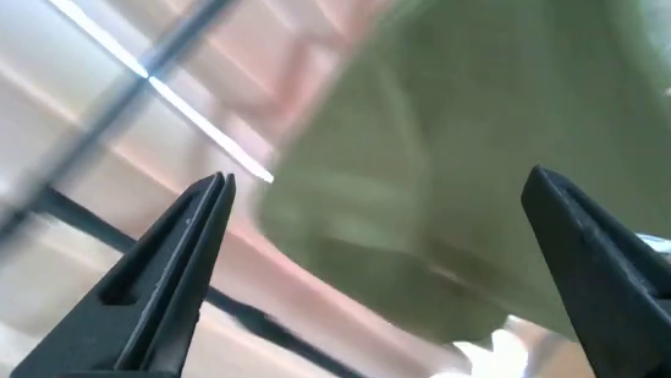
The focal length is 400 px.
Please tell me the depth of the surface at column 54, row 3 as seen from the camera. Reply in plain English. Looking through the camera, the surface at column 54, row 3 is about 462 mm away.
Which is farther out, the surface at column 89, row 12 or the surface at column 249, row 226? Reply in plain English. Of the surface at column 89, row 12 and the surface at column 249, row 226, the one farther from the camera is the surface at column 249, row 226.
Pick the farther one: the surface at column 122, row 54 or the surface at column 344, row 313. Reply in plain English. Checking the surface at column 122, row 54 against the surface at column 344, row 313, the farther from the camera turns out to be the surface at column 344, row 313.
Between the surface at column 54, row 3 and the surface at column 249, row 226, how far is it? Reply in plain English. The surface at column 249, row 226 and the surface at column 54, row 3 sit about 417 mm from each other.
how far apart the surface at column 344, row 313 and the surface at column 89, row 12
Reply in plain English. The real-world distance between the surface at column 344, row 313 and the surface at column 89, row 12 is approximately 716 mm.
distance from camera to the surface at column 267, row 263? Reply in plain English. The surface at column 267, row 263 is at a depth of 770 mm.
